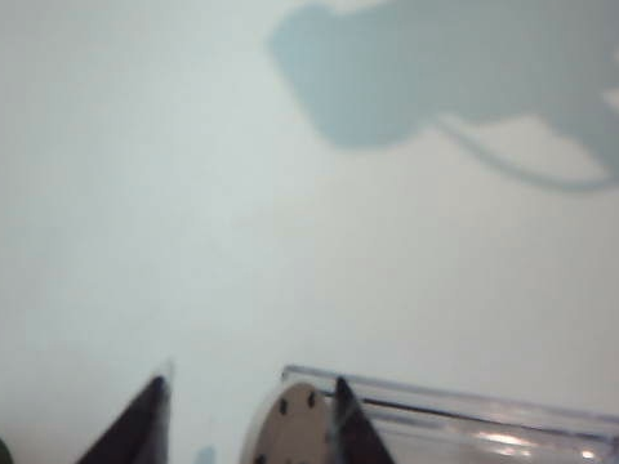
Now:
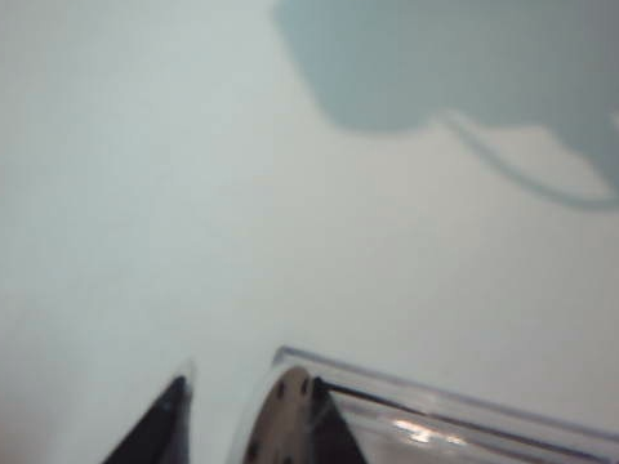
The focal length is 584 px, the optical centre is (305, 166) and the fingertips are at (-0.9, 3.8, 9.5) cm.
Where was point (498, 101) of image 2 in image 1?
[489, 96]
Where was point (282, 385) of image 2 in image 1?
[284, 402]
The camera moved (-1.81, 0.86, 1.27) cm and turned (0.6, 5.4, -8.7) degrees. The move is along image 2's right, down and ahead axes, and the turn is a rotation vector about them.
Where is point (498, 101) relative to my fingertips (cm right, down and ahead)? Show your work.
Same point in image 1: (489, 96)
Lens distortion: small
Corrected for the turn = (489, 96) rotated by (-0.6, -5.4, 8.7) degrees = (438, 128)
Parallax in x = 438 - 498 = -60 px
Pixels from centre = 438 - 305 = 133 px
Depth = (focal length * move right - pixels from centre * move ahead) / parallax = (584 * (-1.81) - 133 * 1.27) / (-60) = (-1057.04 - 168.91) / (-60) = -1225.95 / (-60) = 20.4 cm
Right of the camera = (x - centre x) * depth / focal length = (498 - 305) * 20.4 / 584 = 6.7 cm
Down from the camera = (y - centre y) * depth / focal length = (101 - 166) * 20.4 / 584 = -2.3 cm
Offset = (right, down, depth) - fingertips = (6.7, -2.3, 20.4) - (-0.9, 3.8, 9.5) = (7.6, -6.1, 10.9) cm
Between the fingers? no
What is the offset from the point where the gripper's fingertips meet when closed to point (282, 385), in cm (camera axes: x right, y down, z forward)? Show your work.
Same point in image 1: (284, 402)
Lens distortion: small
Corrected for the turn = (284, 402) rotated by (-0.6, -5.4, 8.7) degrees = (192, 402)
Parallax in x = 192 - 282 = -90 px
Pixels from centre = 192 - 305 = -113 px
Depth = (focal length * move right - pixels from centre * move ahead) / parallax = (584 * (-1.81) - (-113) * 1.27) / (-90) = (-1057.04 - (-143.51)) / (-90) = -913.53 / (-90) = 10.2 cm
Right of the camera = (x - centre x) * depth / focal length = (282 - 305) * 10.2 / 584 = -0.4 cm
Down from the camera = (y - centre y) * depth / focal length = (385 - 166) * 10.2 / 584 = 3.8 cm
Offset = (right, down, depth) - fingertips = (-0.4, 3.8, 10.2) - (-0.9, 3.8, 9.5) = (0.5, 0.0, 0.7) cm
Between the fingers? maybe
